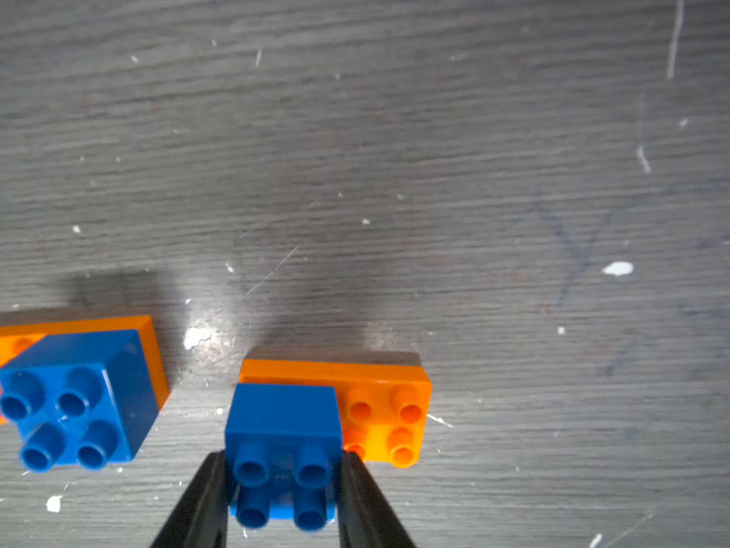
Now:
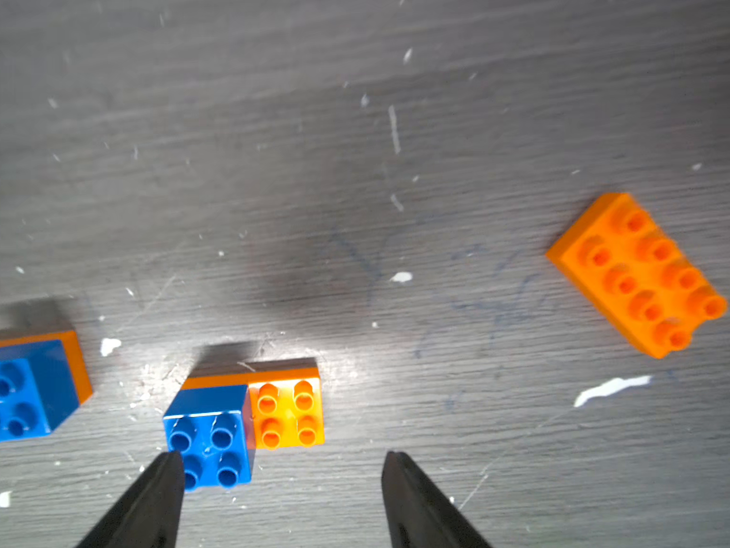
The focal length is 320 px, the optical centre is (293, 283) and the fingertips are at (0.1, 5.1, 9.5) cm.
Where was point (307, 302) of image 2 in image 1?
[475, 295]
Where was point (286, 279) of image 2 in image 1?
[453, 262]
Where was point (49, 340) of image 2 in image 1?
[121, 329]
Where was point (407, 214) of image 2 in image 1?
[653, 179]
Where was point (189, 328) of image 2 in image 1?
[306, 321]
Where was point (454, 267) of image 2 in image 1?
[697, 259]
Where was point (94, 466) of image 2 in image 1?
[166, 476]
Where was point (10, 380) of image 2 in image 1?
[82, 394]
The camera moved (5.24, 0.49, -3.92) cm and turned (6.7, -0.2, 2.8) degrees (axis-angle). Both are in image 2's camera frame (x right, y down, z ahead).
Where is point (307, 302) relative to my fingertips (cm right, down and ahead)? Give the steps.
Same point in image 1: (475, 295)
Lens distortion: small
Corrected for the turn = (475, 295) rotated by (-6.7, 0.2, -2.8) degrees = (480, 324)
Disparity in x = 480 − 307 = 173 px
Pixels from centre = 480 − 293 = 187 px
Depth = (focal length × move right − pixels from centre × move ahead) ÷ disparity = (320 × 5.24 − 187 × (-3.92)) ÷ 173 = (1676.8 − (-733.04)) ÷ 173 = 2409.84 ÷ 173 = 13.9 cm
Right of the camera = (x − centre x) × depth ÷ focal length = (307 − 293) × 13.9 ÷ 320 = 0.6 cm
Down from the camera = (y − centre y) × depth ÷ focal length = (302 − 283) × 13.9 ÷ 320 = 0.8 cm
Offset = (right, down, depth) − fingertips = (0.6, 0.8, 13.9) − (0.1, 5.1, 9.5) = (0.5, -4.3, 4.4) cm
Is that point where the fingertips would close? no
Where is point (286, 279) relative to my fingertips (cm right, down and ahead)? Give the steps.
Same point in image 1: (453, 262)
Lens distortion: small
Corrected for the turn = (453, 262) rotated by (-6.7, 0.2, -2.8) degrees = (454, 292)
Disparity in x = 454 − 286 = 168 px
Pixels from centre = 454 − 293 = 161 px
Depth = (focal length × move right − pixels from centre × move ahead) ÷ disparity = (320 × 5.24 − 161 × (-3.92)) ÷ 168 = (1676.8 − (-631.12)) ÷ 168 = 2307.92 ÷ 168 = 13.7 cm
Right of the camera = (x − centre x) × depth ÷ focal length = (286 − 293) × 13.7 ÷ 320 = -0.3 cm
Down from the camera = (y − centre y) × depth ÷ focal length = (279 − 283) × 13.7 ÷ 320 = -0.2 cm
Offset = (right, down, depth) − fingertips = (-0.3, -0.2, 13.7) − (0.1, 5.1, 9.5) = (-0.4, -5.3, 4.2) cm
Is that point where the fingertips would close? no
